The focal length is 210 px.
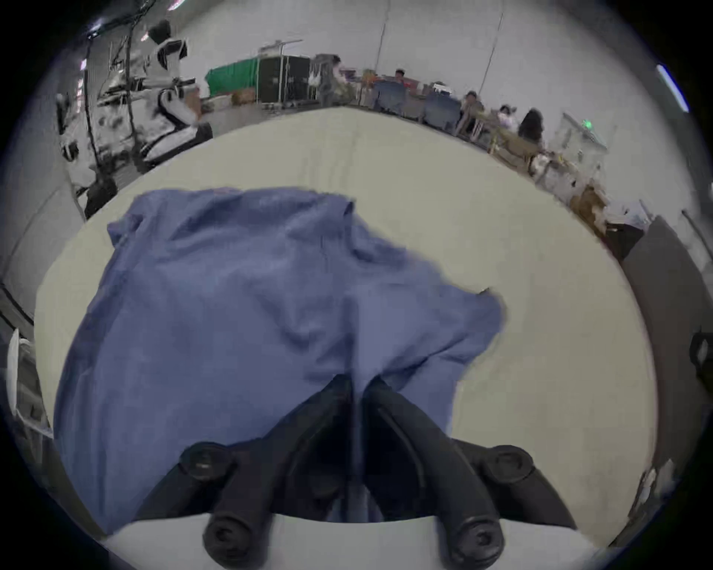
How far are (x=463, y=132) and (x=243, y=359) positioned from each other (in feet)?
14.151

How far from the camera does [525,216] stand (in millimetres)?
373

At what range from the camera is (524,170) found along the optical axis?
6.029ft

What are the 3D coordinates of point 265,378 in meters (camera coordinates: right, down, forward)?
(-0.067, 0.068, 0.136)

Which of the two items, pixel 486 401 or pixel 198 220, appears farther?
pixel 198 220

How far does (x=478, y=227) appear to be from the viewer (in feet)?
0.915

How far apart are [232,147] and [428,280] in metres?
0.498

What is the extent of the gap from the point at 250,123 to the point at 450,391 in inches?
164.59

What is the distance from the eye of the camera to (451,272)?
21.1 cm

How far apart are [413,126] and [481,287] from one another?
3.056 feet

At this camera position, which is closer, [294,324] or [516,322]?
[294,324]

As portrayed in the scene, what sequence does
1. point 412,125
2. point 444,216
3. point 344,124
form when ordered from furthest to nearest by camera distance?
1. point 412,125
2. point 344,124
3. point 444,216

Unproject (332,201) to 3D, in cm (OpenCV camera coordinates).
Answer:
(-2.7, -9.3, 22.0)

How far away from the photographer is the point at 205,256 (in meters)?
0.177

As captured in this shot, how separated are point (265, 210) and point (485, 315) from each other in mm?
252

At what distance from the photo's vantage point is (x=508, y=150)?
1.814m

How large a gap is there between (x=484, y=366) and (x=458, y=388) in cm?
3.5

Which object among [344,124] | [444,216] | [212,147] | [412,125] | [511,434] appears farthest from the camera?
[412,125]

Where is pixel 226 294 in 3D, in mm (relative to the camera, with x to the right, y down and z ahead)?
(-111, 7, 158)

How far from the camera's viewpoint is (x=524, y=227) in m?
0.332

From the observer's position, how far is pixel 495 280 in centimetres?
21.8

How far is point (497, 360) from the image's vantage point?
158mm

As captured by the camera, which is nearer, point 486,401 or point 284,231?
point 486,401
